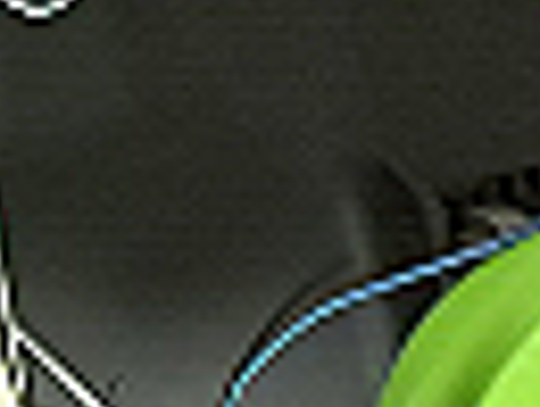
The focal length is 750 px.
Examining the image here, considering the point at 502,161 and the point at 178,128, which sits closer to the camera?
the point at 178,128

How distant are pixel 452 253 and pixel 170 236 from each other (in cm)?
15.4

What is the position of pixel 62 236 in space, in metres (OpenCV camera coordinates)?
(-0.110, 0.017, 0.393)

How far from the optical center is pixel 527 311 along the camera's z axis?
0.133 m

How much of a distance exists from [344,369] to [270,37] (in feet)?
0.616

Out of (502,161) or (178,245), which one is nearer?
(178,245)

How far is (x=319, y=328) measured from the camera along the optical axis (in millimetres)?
404

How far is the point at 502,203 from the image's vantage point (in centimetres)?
48.2

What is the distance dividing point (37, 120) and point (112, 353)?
0.426ft

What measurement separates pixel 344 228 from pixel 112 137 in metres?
0.136

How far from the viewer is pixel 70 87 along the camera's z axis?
1.323 feet

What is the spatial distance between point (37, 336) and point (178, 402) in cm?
8.1

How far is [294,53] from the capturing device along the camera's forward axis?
429 millimetres

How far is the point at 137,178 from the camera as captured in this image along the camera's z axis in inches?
15.90

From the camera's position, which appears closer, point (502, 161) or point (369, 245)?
point (369, 245)

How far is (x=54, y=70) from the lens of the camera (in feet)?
1.320

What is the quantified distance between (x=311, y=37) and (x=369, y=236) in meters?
0.118

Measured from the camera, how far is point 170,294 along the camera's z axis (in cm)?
39.9

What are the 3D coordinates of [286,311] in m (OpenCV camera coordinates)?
(0.008, 0.057, 0.404)

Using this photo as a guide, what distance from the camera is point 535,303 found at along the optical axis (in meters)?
0.132

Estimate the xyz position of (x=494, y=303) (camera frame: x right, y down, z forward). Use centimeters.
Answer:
(4.0, 1.8, 13.7)
